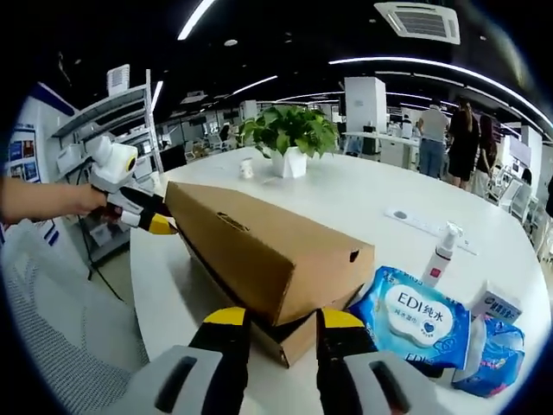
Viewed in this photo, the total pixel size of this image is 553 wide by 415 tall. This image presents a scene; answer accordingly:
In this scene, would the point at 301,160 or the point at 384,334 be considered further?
the point at 301,160

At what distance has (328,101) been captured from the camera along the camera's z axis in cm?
519.9

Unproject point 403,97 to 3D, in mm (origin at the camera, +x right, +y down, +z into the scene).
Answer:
(4149, -4327, 4140)

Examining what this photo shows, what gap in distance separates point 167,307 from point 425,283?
0.406 meters

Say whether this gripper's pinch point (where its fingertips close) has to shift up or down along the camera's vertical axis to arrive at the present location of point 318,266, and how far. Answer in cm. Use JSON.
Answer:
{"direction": "up", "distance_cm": 3.0}

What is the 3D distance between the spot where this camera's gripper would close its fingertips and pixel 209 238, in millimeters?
84

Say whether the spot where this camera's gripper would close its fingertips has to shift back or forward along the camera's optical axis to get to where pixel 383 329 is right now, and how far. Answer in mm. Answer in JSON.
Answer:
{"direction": "forward", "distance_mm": 31}

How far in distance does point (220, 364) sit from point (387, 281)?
234 mm

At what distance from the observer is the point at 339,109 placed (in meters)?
4.880

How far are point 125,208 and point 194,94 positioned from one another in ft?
20.219

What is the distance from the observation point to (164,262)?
0.329 m

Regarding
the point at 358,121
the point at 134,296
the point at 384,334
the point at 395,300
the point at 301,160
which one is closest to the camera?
the point at 384,334

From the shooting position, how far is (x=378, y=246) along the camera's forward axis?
1.070 ft

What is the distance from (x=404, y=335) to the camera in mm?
143

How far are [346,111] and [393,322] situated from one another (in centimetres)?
584.2

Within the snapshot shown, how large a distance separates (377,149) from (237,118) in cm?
509.0

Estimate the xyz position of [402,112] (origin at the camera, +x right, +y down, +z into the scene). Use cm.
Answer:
(398.8, -366.9, 430.2)

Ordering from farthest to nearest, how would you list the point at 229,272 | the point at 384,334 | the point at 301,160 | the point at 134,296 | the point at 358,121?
the point at 358,121 → the point at 301,160 → the point at 134,296 → the point at 384,334 → the point at 229,272

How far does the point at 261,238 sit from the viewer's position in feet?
0.353

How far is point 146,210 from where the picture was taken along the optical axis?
221 mm

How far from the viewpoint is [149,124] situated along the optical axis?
4.508 ft

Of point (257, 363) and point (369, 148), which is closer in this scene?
point (257, 363)

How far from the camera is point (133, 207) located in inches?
8.05

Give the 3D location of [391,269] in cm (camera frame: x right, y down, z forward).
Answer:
(15.6, 6.7, 22.3)

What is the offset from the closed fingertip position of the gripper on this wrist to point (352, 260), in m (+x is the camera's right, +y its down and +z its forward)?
(0.043, -0.025, 0.006)

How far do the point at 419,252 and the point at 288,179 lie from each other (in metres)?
0.536

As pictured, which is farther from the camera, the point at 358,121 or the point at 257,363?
the point at 358,121
